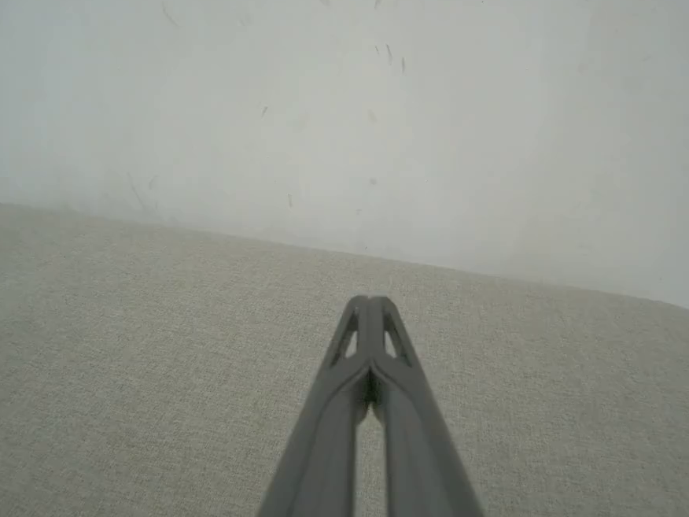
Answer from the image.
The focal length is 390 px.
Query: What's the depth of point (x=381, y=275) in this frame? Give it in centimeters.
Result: 41.6 cm
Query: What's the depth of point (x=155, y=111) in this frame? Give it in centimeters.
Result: 57.0 cm
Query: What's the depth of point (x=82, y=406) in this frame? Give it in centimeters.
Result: 25.6 cm
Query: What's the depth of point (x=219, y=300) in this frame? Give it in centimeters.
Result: 35.5 cm
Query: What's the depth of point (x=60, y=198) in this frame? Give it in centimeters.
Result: 70.5 cm
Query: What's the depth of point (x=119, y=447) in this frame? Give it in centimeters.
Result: 23.4 cm
